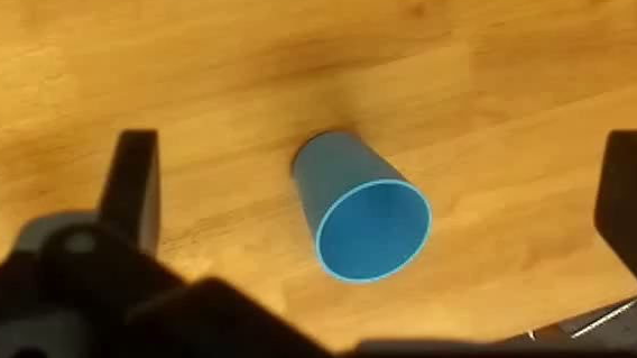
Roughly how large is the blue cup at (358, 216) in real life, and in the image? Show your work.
Actual span ≈ 10.1 cm
Endpoints: (296, 154), (406, 264)
Span in the image = √((406 − 296)² + (264 − 154)²) = 156 px
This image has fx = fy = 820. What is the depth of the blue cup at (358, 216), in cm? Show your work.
Distance = focal length × actual span ÷ span in the image = 820 × 10.1 ÷ 156 = 53.1 cm
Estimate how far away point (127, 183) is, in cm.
13.4
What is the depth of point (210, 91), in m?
0.53
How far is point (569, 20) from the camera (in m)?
0.57
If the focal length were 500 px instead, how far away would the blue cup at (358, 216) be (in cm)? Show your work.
Distance = focal length × actual span ÷ span in the image = 500 × 10.1 ÷ 156 = 32.4 cm
